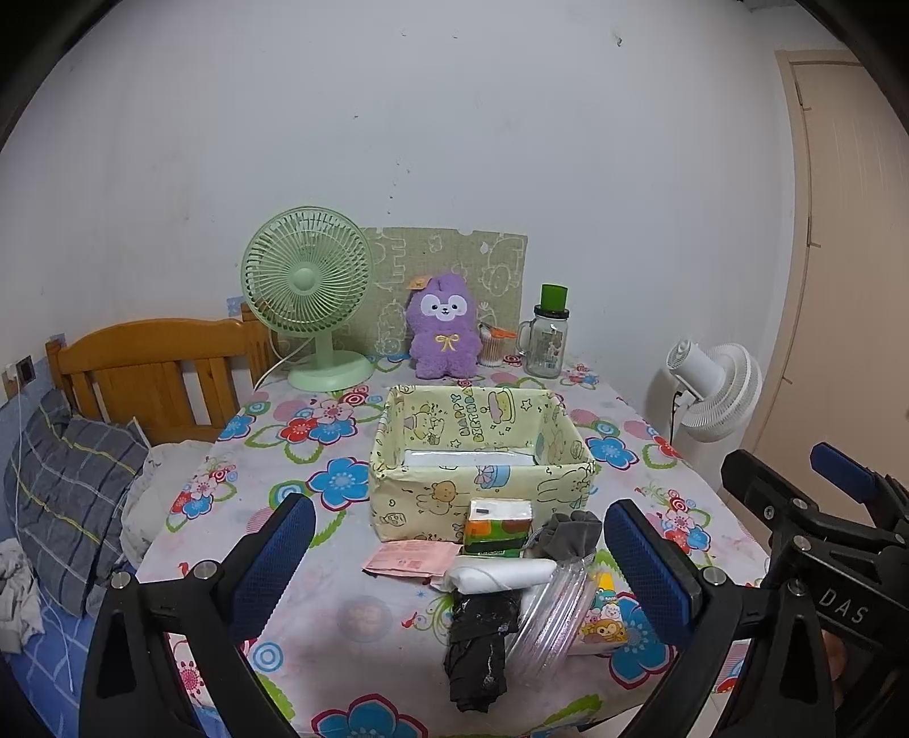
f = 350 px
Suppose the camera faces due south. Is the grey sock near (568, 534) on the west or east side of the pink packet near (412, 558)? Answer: West.
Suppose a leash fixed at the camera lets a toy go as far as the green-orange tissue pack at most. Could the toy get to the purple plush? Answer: No.
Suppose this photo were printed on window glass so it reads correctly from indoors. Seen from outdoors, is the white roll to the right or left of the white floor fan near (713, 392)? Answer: Right.
